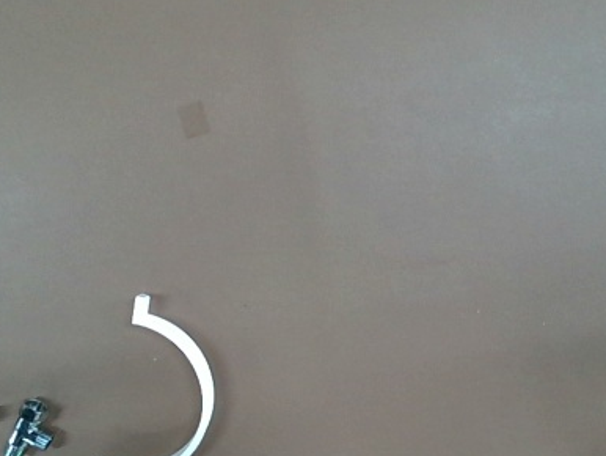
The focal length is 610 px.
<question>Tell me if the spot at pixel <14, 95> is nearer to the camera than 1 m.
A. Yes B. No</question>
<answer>A.</answer>
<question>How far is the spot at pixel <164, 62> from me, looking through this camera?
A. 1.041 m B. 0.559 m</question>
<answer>B.</answer>
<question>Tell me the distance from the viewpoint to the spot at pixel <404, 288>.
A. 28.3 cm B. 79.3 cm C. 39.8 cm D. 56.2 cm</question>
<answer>D.</answer>
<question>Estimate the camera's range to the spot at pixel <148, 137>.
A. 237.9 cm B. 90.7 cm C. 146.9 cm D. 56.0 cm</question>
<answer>D.</answer>
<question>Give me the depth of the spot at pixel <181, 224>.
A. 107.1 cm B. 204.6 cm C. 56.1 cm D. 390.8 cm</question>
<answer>C.</answer>
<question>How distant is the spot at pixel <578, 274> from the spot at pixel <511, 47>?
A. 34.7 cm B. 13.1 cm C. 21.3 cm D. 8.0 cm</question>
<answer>C.</answer>
